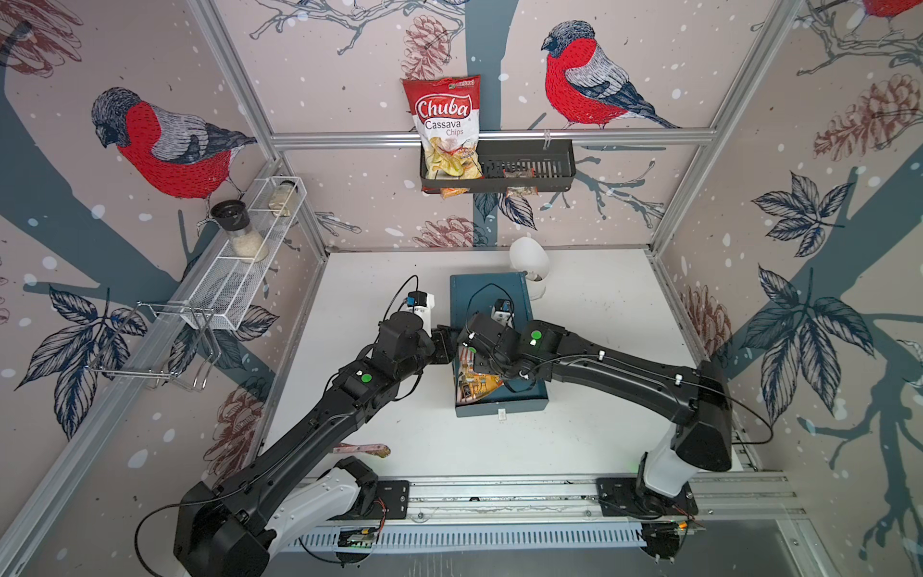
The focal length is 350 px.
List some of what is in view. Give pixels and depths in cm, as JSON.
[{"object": "red Chuba cassava chips bag", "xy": [446, 108], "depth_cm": 82.2}, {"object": "black-lidded spice jar", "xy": [248, 245], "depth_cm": 74.1}, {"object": "small jar on shelf", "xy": [280, 205], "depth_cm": 84.3}, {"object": "aluminium base rail", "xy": [552, 493], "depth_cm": 75.7}]
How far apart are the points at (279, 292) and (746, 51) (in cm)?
134.9
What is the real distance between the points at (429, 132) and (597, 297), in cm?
69.0
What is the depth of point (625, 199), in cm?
115.8
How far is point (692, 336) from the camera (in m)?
1.06
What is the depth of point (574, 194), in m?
1.15
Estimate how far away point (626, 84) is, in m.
0.88
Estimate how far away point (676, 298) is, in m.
1.15
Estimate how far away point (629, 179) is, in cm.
110.7
